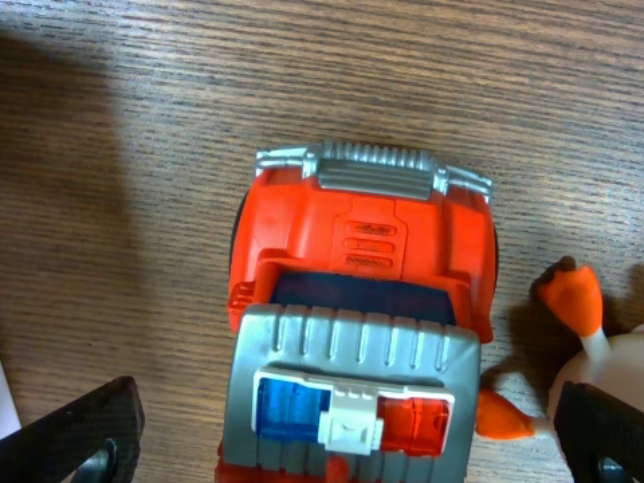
farther from camera: the surface at (409, 425) or the surface at (109, 183)?
=> surface at (109, 183)
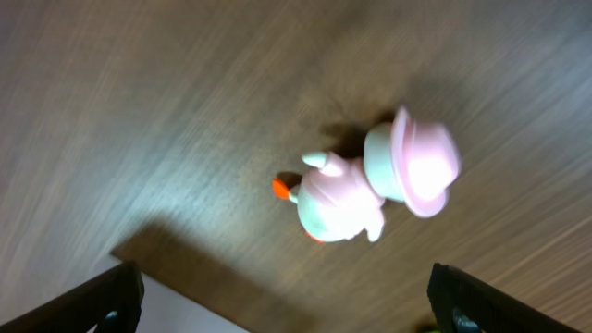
farther from camera: the surface at (98, 212) or the surface at (554, 113)?
=> surface at (98, 212)
